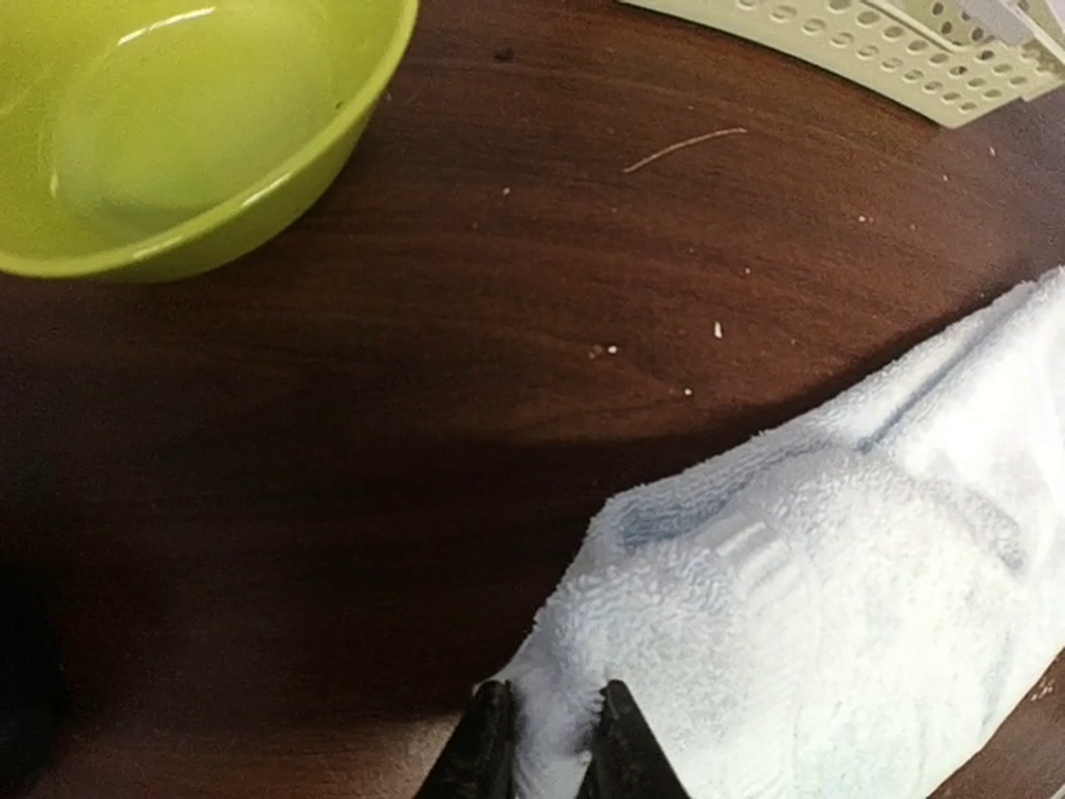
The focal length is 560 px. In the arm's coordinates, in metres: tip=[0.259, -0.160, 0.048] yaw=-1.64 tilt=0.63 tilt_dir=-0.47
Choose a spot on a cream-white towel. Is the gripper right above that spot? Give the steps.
Cream-white towel: at (822, 608)
Going straight down, the gripper lands at: (552, 706)
Error right in the image ≈ 0.068 m
Error up in the image ≈ 0.012 m
Image right, in the arm's axes = (cos(yaw), sin(yaw)) = (cos(-1.64), sin(-1.64)) = (-0.069, -0.998)
Image up, in the arm's axes = (-sin(yaw), cos(yaw)) = (0.998, -0.069)
Move = error right × image right + error up × image up = 0.068 × (-0.069, -0.998) + 0.012 × (0.998, -0.069) = (0.007, -0.069) m
New position = tip + move = (0.259, -0.160) + (0.007, -0.069) = (0.266, -0.229) m
Length of the move = √(0.007² + (-0.069)²) = 0.069 m
Lined up (within 0.02 m)? 0.069 ≥ 0.02, so no
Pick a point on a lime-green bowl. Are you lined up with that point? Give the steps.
Lime-green bowl: at (172, 129)
Going straight down, the gripper lands at: (552, 706)
Error right in the image ≈ -0.099 m
Error up in the image ≈ 0.131 m
Image right, in the arm's axes = (cos(yaw), sin(yaw)) = (cos(-1.64), sin(-1.64)) = (-0.069, -0.998)
Image up, in the arm's axes = (-sin(yaw), cos(yaw)) = (0.998, -0.069)
Move = error right × image right + error up × image up = -0.099 × (-0.069, -0.998) + 0.131 × (0.998, -0.069) = (0.138, 0.090) m
New position = tip + move = (0.259, -0.160) + (0.138, 0.090) = (0.397, -0.070) m
Length of the move = √(0.138² + 0.090²) = 0.165 m
Lined up (within 0.02 m)? 0.165 ≥ 0.02, so no
